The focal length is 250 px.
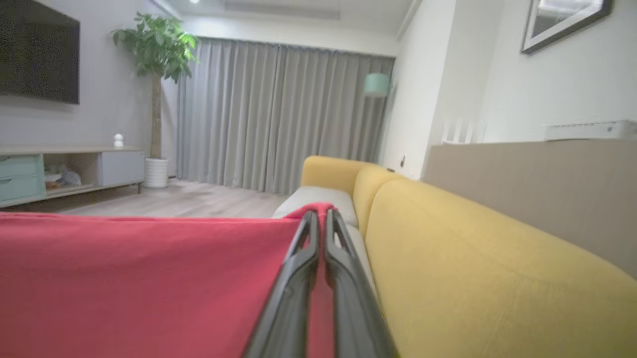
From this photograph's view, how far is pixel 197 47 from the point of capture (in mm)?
3370

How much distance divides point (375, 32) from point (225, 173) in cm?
280.7

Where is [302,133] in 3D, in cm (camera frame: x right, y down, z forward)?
(-23.1, -92.6, 347.0)

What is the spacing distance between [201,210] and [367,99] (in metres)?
2.50

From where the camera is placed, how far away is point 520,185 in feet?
2.35

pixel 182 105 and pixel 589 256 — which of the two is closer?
pixel 589 256

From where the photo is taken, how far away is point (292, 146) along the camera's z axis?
351.5 centimetres

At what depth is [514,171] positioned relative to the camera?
0.75m

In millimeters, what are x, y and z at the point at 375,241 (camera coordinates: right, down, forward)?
(264, 202, 1153)

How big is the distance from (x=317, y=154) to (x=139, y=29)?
8.022 ft

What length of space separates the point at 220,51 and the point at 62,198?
8.418ft

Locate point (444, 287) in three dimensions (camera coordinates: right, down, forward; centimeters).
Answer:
(24.1, 17.1, 46.8)

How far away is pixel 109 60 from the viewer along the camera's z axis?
2.38 metres

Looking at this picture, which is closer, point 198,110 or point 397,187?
point 397,187

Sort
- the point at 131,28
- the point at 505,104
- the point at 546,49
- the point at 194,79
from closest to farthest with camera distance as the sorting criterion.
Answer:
the point at 546,49, the point at 505,104, the point at 131,28, the point at 194,79

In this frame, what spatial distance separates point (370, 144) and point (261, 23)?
2169 millimetres

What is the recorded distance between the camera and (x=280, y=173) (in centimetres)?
360.4

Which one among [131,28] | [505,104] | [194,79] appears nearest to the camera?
[505,104]

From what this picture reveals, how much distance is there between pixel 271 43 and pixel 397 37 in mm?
1638

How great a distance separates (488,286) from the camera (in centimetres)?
37.7

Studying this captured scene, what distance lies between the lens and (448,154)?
4.141 feet

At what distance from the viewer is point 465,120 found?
57.49 inches

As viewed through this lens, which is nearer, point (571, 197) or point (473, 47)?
point (571, 197)
